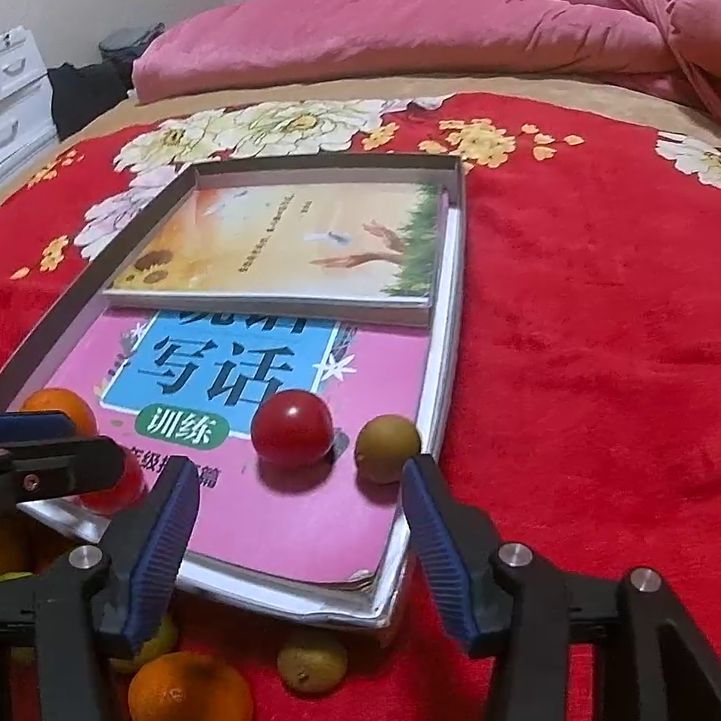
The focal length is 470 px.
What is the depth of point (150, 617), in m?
0.071
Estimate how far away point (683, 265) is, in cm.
20.3
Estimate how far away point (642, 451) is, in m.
0.151
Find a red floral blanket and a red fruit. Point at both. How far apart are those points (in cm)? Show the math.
Red floral blanket: pixel (676, 394), depth ~ 15.9 cm
Red fruit: pixel (290, 428), depth ~ 17.1 cm
Offset across the image ~ 17.4 cm
Depth offset = 17.1 - 15.9 = 1.2 cm
Straight-line distance = sqrt(offset across the image**2 + depth offset**2) = sqrt(17.4**2 + 1.2**2) = 17.4 cm
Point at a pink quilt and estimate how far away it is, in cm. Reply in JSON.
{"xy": [264, 43], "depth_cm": 63.2}
